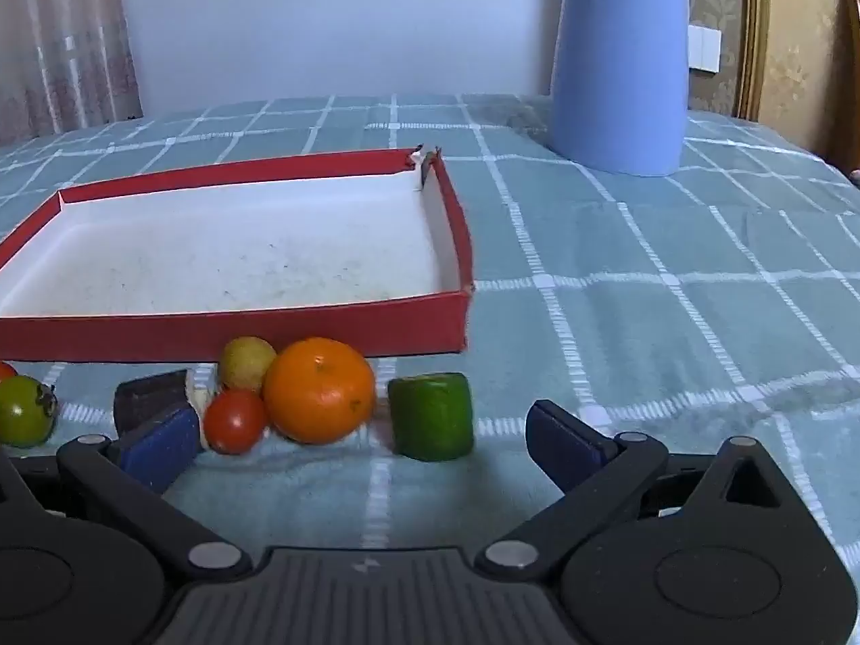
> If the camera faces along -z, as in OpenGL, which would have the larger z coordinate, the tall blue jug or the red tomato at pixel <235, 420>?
the red tomato
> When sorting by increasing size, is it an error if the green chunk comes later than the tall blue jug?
yes
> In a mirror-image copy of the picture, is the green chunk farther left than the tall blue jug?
no
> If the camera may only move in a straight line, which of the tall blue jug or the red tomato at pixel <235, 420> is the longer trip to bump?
the tall blue jug
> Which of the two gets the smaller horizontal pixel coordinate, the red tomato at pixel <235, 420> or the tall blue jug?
the red tomato
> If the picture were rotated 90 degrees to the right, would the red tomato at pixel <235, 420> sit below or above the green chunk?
above
